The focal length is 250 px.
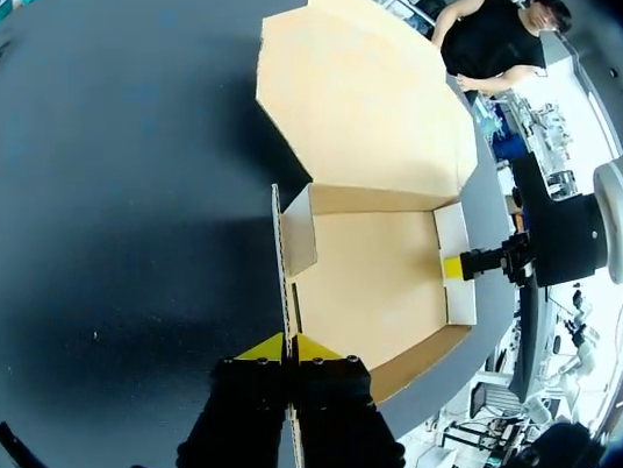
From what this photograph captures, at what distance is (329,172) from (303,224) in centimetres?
4.2

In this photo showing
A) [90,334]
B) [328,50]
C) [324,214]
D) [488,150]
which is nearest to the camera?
[90,334]

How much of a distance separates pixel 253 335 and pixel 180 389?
60mm

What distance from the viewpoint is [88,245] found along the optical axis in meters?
0.101

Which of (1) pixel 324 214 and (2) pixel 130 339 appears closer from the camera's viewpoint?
(2) pixel 130 339

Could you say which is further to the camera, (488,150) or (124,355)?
(488,150)

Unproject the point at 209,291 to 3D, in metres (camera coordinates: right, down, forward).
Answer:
(-0.060, 0.034, 0.135)

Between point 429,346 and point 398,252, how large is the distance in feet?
0.331

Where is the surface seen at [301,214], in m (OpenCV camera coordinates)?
(-0.005, -0.010, 0.128)

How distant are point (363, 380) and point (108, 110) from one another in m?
0.218

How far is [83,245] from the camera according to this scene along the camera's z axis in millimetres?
98

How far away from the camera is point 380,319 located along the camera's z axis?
0.632 ft

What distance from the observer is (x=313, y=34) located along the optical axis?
4.94 inches

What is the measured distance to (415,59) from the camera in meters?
0.182

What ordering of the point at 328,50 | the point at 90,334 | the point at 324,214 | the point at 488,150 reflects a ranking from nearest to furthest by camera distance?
the point at 90,334 < the point at 328,50 < the point at 324,214 < the point at 488,150

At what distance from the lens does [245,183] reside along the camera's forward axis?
0.159 m

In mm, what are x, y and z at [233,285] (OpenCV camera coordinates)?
(-48, 32, 143)

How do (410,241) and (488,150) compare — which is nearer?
(410,241)

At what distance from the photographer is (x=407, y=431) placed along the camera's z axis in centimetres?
19.6

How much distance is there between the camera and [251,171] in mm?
163

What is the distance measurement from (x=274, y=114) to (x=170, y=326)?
13.5 centimetres

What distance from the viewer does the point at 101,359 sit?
3.56 inches

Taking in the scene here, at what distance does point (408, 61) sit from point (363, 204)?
151 millimetres
